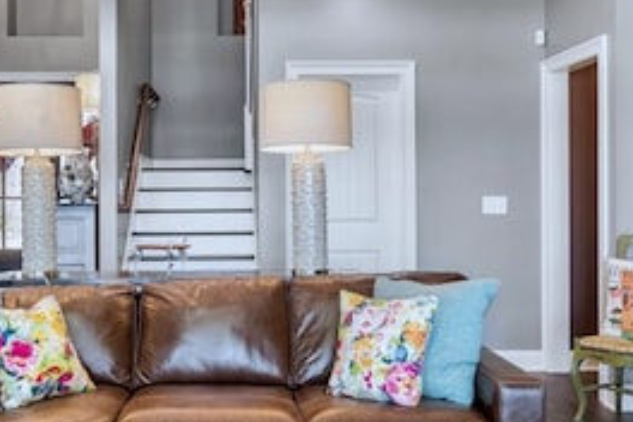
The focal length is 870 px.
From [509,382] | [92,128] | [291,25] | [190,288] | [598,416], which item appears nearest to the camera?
[509,382]

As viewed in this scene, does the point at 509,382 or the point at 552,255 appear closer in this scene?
the point at 509,382

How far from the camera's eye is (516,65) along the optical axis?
6076mm

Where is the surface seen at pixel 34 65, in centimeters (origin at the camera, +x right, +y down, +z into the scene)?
(-279, -144, 830)

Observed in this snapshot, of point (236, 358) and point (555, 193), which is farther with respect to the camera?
point (555, 193)

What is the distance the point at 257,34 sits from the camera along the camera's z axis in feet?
19.2

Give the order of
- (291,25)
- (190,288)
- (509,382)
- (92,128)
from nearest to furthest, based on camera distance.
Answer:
1. (509,382)
2. (190,288)
3. (291,25)
4. (92,128)

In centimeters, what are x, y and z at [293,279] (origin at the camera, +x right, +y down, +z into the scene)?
(-11, 29, 374)

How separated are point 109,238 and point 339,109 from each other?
284 centimetres

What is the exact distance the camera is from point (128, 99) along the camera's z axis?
23.9 ft

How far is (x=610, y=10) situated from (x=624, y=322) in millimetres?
1717

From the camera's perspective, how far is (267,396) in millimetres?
3276

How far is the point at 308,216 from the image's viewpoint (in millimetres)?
4322

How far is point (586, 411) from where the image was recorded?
16.3 ft

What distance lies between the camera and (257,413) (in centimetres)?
304

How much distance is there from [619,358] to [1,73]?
6.26m

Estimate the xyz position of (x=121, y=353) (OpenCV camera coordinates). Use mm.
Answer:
(-791, 575, 3459)

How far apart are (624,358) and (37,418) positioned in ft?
9.48

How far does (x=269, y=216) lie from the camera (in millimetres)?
5944

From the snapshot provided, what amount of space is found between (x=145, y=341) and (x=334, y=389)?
31.2 inches

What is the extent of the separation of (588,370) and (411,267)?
50.4 inches

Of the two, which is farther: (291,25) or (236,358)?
(291,25)

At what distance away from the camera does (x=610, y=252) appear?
5276 mm
